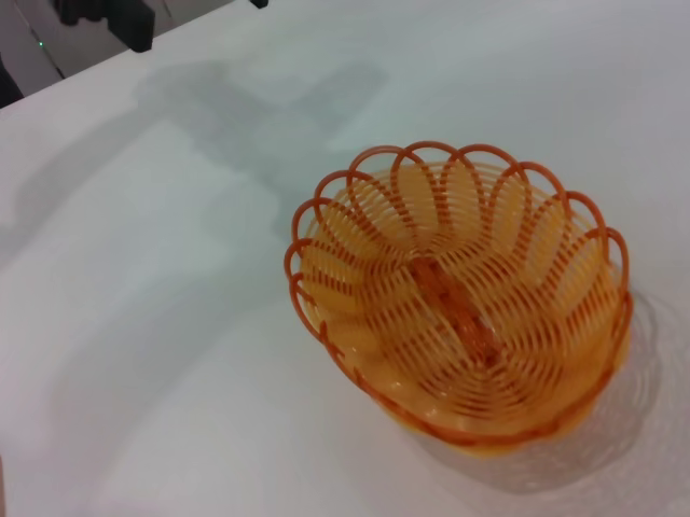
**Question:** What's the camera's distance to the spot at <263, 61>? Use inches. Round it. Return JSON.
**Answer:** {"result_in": 23}

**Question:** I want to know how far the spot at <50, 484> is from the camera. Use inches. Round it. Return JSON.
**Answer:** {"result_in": 13}

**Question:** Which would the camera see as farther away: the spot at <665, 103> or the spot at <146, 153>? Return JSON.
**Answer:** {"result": "spot at <146, 153>"}

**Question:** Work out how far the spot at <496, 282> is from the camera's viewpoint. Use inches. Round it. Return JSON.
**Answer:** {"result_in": 13}

